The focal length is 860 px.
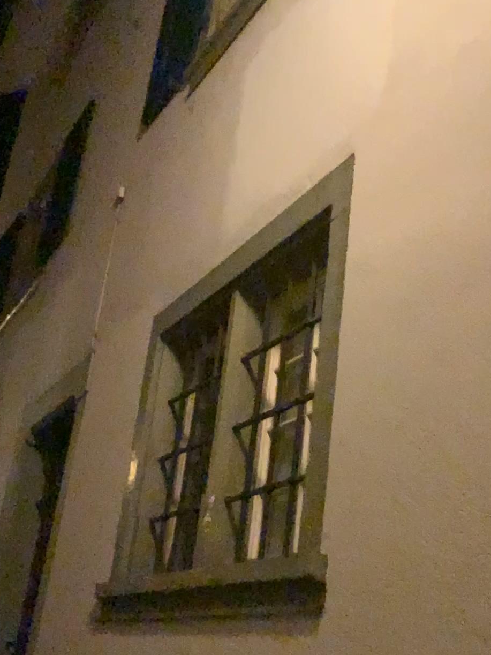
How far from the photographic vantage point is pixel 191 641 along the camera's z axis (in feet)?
9.59

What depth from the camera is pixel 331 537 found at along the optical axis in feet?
7.70

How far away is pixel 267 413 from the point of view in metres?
3.15

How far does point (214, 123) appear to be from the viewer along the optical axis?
4.45 meters

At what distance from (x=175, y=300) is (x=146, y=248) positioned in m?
1.06

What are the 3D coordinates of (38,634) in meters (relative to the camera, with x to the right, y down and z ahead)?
(-1.15, 1.71, 4.77)

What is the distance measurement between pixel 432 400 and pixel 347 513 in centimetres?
43

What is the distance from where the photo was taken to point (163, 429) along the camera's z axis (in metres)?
4.10

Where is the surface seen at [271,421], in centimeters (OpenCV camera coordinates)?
(9, 34, 310)

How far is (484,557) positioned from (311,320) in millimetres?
1435

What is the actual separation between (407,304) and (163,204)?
9.48ft

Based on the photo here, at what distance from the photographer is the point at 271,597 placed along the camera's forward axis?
98.0 inches

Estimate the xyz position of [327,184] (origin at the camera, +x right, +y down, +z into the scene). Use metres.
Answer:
(0.28, -0.49, 2.97)

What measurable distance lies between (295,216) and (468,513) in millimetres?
1560

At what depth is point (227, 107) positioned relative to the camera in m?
4.36

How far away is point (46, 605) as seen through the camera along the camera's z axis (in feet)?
15.6

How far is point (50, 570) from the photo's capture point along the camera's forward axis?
16.0ft

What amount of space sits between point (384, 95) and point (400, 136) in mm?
222
